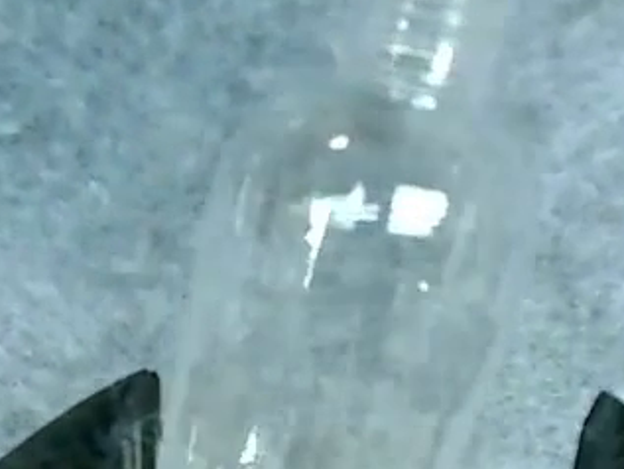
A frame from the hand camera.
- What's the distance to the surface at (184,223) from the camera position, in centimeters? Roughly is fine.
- 14 cm.
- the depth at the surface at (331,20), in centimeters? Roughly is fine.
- 12 cm.
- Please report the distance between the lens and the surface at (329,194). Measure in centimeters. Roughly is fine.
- 13 cm.
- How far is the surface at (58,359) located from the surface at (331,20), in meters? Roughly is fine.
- 0.07 m.
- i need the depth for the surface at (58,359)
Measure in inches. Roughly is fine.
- 6 in.
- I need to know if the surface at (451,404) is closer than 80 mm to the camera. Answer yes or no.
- No.
